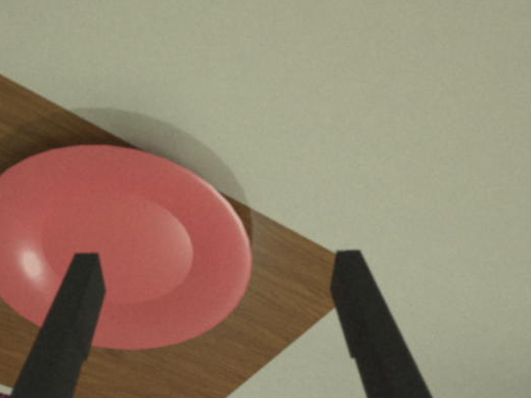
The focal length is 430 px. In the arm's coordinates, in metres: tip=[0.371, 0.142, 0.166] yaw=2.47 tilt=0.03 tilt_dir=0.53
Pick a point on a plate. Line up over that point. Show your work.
Plate: pixel (136, 232)
Spot straight below the gripper: (217, 95)
Error right in the image ~ -0.052 m
Error up in the image ~ -0.090 m
Image right, in the arm's axes = (cos(yaw), sin(yaw)) = (cos(2.47), sin(2.47)) = (-0.783, 0.622)
Image up, in the arm's axes = (-sin(yaw), cos(yaw)) = (-0.622, -0.783)
Move = error right * image right + error up * image up = -0.052 * (-0.783, 0.622) + (-0.090) * (-0.622, -0.783) = (0.097, 0.038) m
Target = tip + move = (0.371, 0.142) + (0.097, 0.038) = (0.468, 0.180) m
Distance to move = sqrt(0.097**2 + 0.038**2) = 0.104 m
Lined up already (within 0.02 m)? 0.104 >= 0.02, so no
